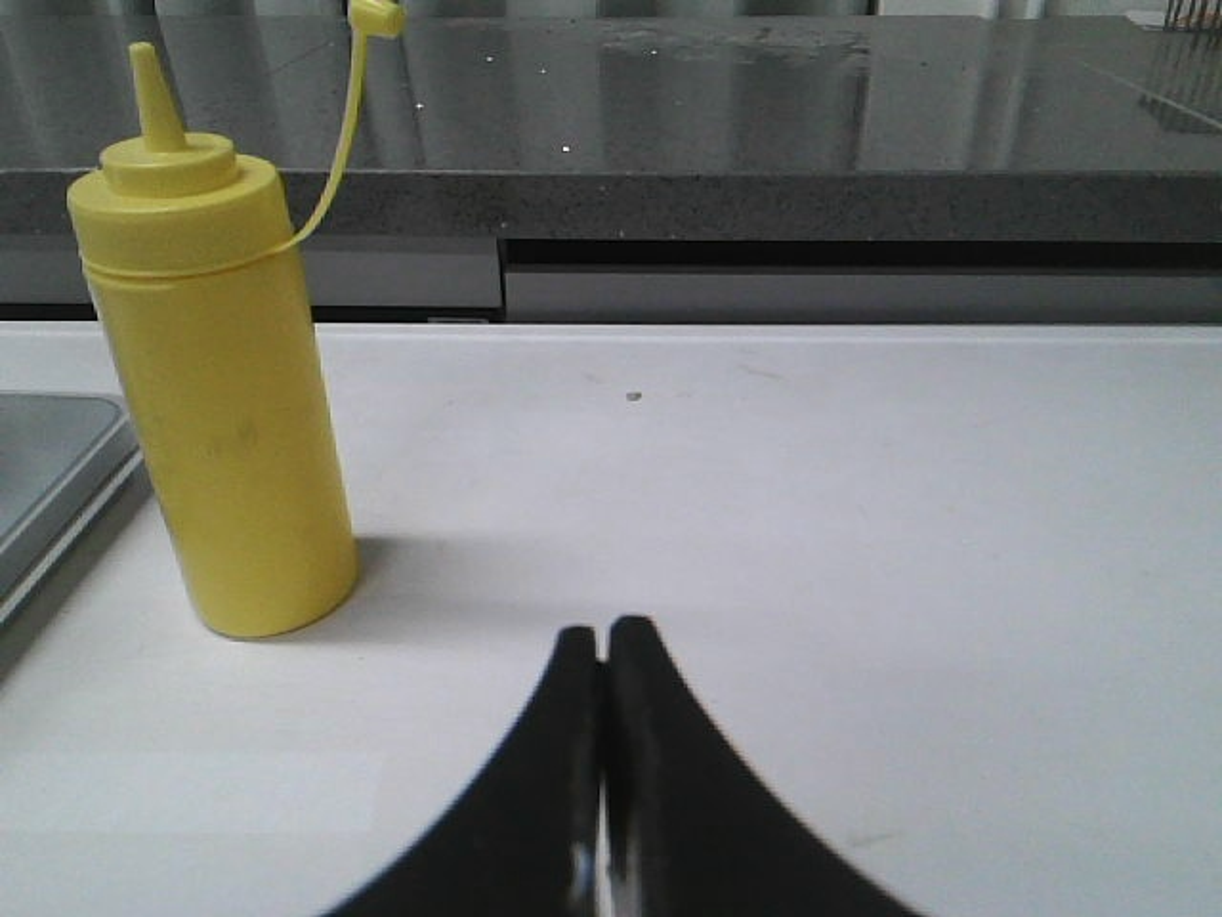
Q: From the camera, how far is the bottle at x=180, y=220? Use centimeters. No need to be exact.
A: approx. 27 cm
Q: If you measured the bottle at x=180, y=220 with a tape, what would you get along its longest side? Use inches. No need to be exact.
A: approx. 8 in
